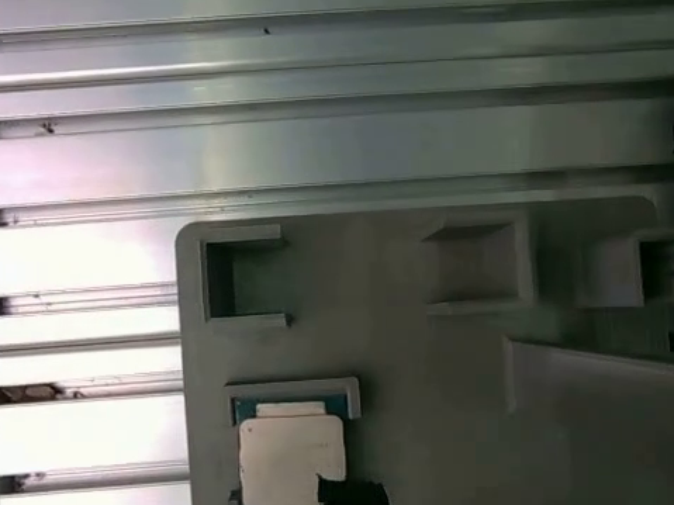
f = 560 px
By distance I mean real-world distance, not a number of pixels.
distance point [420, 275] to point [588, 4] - 151 mm
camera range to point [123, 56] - 255 mm
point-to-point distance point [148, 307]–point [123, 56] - 114 mm
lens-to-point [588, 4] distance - 271 mm
